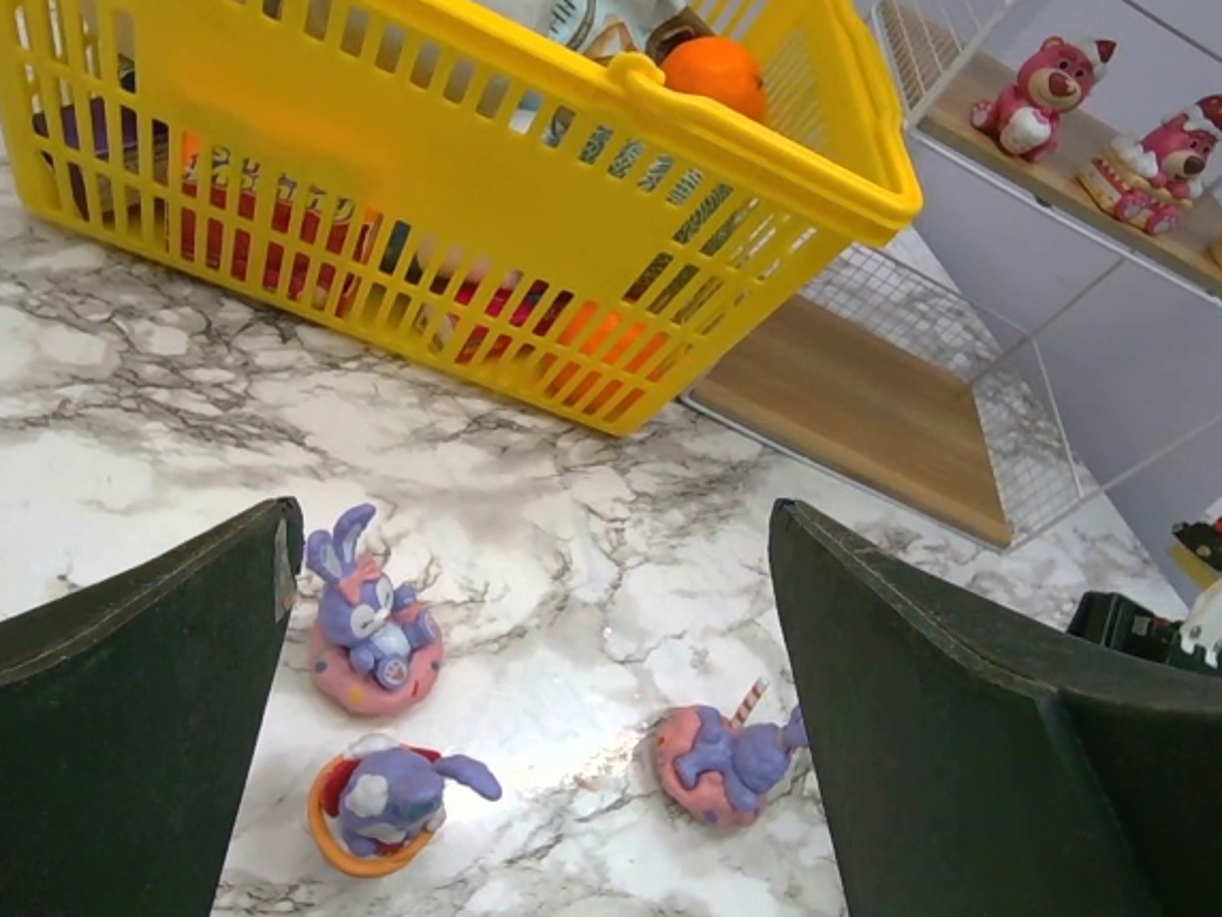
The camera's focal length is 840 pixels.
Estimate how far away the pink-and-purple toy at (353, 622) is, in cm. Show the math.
Physical size ≈ 5.4 cm
Endpoints: (310, 646), (413, 590)
Size in the image = sqrt((413 - 310)^2 + (646 - 590)^2) = 117 px
Depth = focal length * physical size / size in the image = 840 * 5.4 / 117 = 38.8 cm
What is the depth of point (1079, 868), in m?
0.063
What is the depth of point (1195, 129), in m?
0.438
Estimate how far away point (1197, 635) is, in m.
0.404
